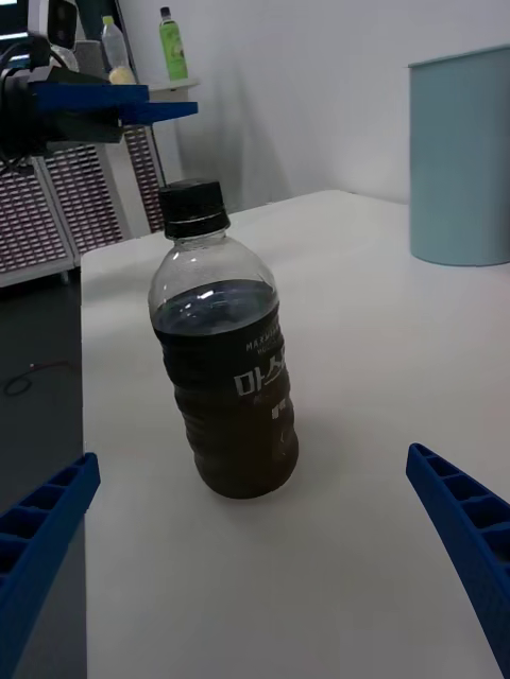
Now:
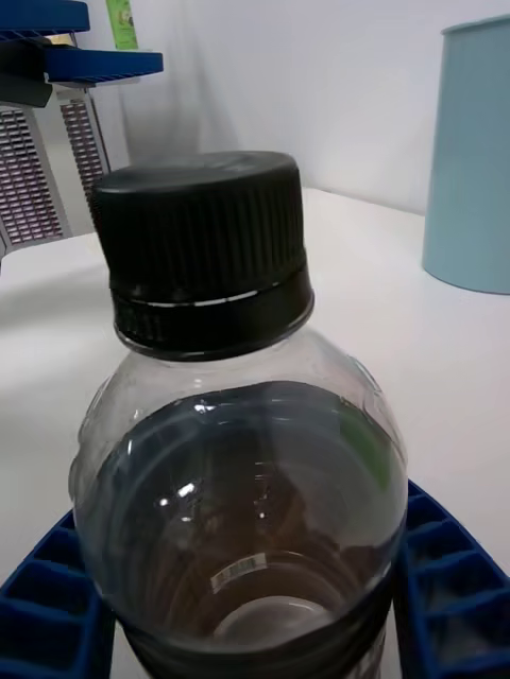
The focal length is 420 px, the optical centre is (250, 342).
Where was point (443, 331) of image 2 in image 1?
[408, 293]
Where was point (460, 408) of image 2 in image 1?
[400, 339]
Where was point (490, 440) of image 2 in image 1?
[413, 356]
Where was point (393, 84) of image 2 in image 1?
[397, 98]
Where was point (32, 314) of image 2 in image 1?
[106, 292]
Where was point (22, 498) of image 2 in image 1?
[106, 390]
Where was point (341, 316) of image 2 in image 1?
[333, 286]
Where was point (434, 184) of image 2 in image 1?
[410, 181]
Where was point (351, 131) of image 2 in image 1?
[366, 138]
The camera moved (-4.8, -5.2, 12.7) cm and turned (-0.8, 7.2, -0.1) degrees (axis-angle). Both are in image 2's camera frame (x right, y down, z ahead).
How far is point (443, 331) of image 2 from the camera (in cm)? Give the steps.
Same point in image 1: (408, 293)
Lens distortion: small
Without the rotation = (408, 293) rotated by (0.8, -7.2, 0.1) degrees = (350, 289)
Disparity in x = 350 - 443 = -93 px
Pixels from centre = 350 - 250 = 100 px
Depth = (focal length * move right - pixels from centre * move ahead) / disparity = (420 * (-4.8) - 100 * 12.7) / (-93) = (-2016 - 1270) / (-93) = -3286 / (-93) = 35.3 cm
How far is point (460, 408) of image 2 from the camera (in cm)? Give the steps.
Same point in image 1: (400, 339)
Lens distortion: small
Without the rotation = (400, 339) rotated by (0.8, -7.2, 0.1) degrees = (343, 334)
Disparity in x = 343 - 460 = -117 px
Pixels from centre = 343 - 250 = 93 px
Depth = (focal length * move right - pixels from centre * move ahead) / disparity = (420 * (-4.8) - 93 * 12.7) / (-117) = (-2016 - 1181.1) / (-117) = -3197.1 / (-117) = 27.3 cm
